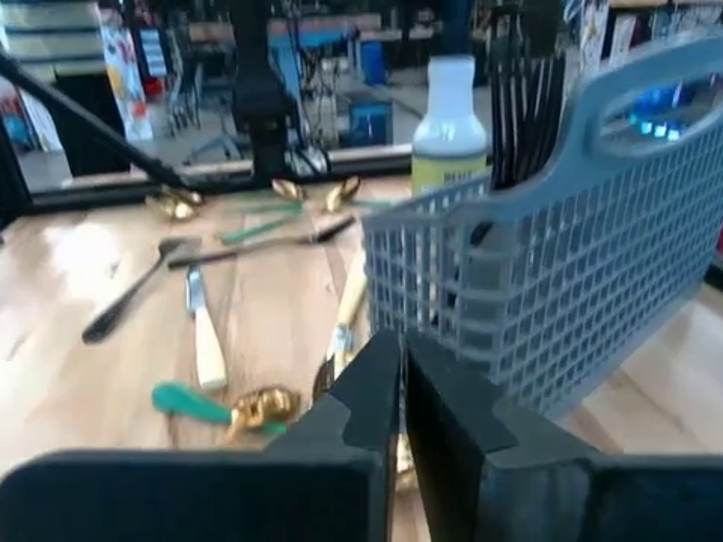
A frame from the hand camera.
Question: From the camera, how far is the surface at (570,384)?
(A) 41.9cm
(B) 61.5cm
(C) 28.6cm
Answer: (C)

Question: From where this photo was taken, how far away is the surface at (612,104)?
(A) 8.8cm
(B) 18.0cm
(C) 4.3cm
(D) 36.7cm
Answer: (B)

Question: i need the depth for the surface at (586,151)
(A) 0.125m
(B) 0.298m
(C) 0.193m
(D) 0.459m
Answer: (C)

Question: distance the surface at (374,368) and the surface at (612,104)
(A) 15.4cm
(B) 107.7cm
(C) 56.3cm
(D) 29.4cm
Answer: (A)

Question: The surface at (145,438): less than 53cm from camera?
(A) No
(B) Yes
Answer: (B)

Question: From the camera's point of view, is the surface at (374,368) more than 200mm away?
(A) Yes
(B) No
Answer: (B)

